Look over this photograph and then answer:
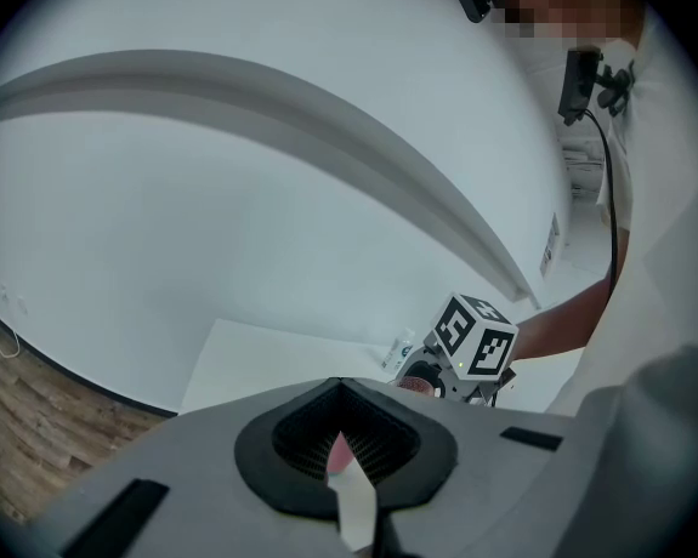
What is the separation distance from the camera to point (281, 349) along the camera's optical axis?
0.52m

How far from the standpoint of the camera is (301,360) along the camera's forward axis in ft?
1.68

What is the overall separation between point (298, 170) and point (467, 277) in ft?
3.39

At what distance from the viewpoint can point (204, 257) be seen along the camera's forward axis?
494 mm

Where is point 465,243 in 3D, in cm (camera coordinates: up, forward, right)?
(19.9, 90.4, 63.0)

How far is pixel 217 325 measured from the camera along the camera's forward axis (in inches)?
19.20

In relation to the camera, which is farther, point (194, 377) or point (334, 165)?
point (334, 165)

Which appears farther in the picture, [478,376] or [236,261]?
[236,261]

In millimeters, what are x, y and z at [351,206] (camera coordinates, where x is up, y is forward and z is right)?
(256, 630, 10)

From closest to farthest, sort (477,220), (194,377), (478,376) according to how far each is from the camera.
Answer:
(478,376)
(194,377)
(477,220)

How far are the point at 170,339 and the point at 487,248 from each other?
1640 millimetres

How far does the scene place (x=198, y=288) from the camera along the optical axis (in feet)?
1.67

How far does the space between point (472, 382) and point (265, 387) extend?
41.1 centimetres

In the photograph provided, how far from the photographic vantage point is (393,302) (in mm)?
824

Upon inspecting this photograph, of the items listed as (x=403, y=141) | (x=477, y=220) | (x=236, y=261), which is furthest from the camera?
(x=477, y=220)

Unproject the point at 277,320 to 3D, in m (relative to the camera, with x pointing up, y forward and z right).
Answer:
(-0.155, 0.642, -0.266)

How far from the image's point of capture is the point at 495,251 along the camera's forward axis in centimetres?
95.4

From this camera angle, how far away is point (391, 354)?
2.077ft

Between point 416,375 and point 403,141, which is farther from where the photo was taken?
point 403,141

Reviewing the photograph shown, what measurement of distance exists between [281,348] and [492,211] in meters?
1.03

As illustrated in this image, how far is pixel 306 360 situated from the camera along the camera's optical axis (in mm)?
525

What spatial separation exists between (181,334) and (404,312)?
3.157 ft

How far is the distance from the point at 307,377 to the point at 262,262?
0.39 metres
